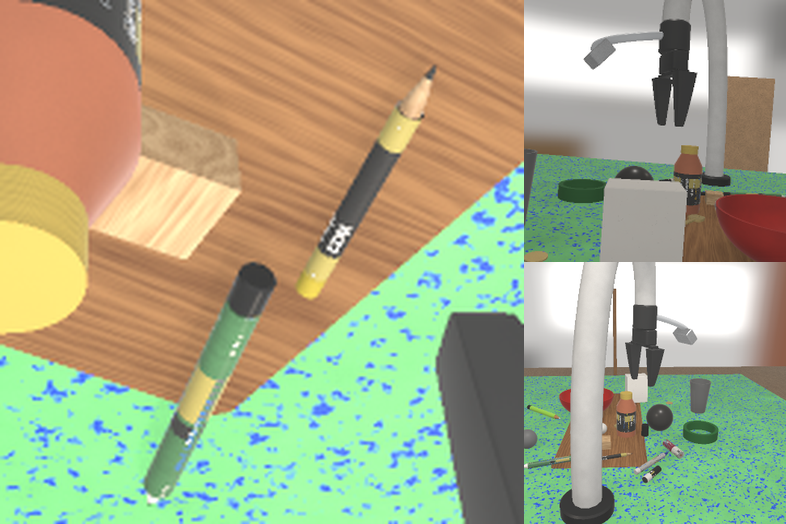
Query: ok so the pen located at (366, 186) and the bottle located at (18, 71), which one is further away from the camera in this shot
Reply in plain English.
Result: Probably the pen.
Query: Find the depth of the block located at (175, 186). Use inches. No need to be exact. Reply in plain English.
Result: 12 inches from the camera.
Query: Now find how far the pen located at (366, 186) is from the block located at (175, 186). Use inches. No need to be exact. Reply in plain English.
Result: Around 2 inches.
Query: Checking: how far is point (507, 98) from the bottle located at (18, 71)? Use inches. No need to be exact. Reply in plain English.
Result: Roughly 7 inches in a straight line.
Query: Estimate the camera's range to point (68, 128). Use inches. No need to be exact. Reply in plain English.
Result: Somewhere near 8 inches.
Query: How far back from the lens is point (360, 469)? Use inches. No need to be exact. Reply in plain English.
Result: Point (360, 469) sits about 19 inches away.
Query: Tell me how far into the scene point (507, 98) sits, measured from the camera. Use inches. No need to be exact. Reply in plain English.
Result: Depth: 13 inches.
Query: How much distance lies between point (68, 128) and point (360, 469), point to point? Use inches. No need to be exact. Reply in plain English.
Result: Somewhere around 12 inches.
